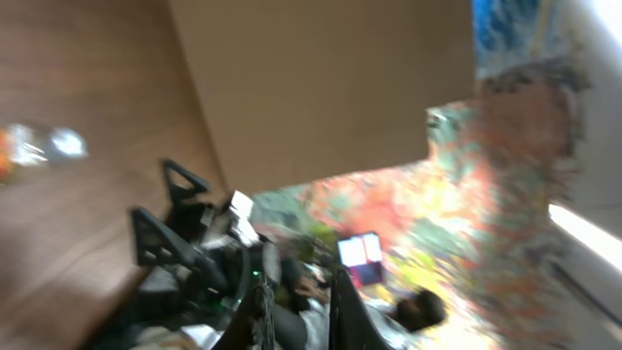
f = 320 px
The actual distance between the spot at (403, 44) and the spot at (406, 131) is close to twenty-four centimetres.
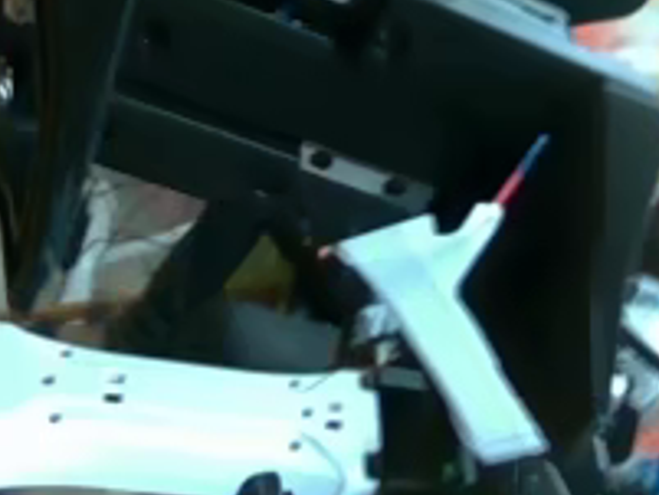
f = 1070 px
The actual distance between the spot at (237, 395) and the spot at (559, 195) is close to thirty centimetres.
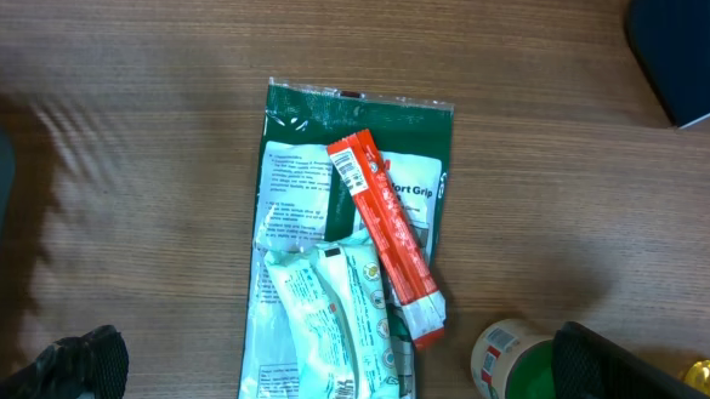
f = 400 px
The actual distance between the spot at (117, 398) and the spot at (368, 214) is close to twenty centimetres.
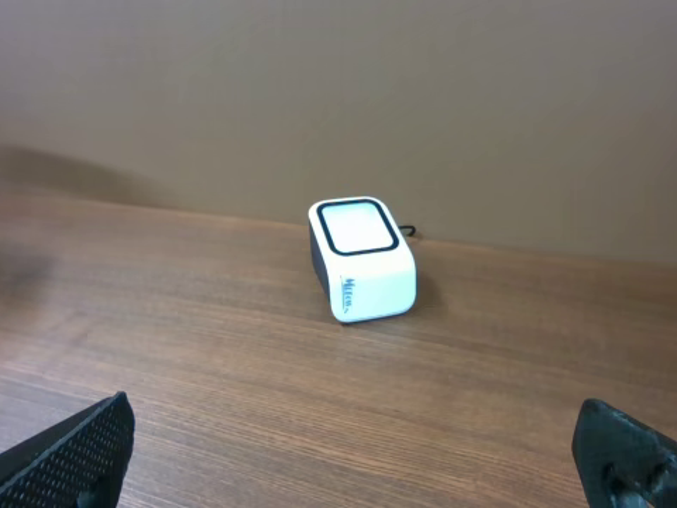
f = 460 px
The actual distance between the spot at (509, 356) and the spot at (440, 244) is close to twenty-four centimetres.
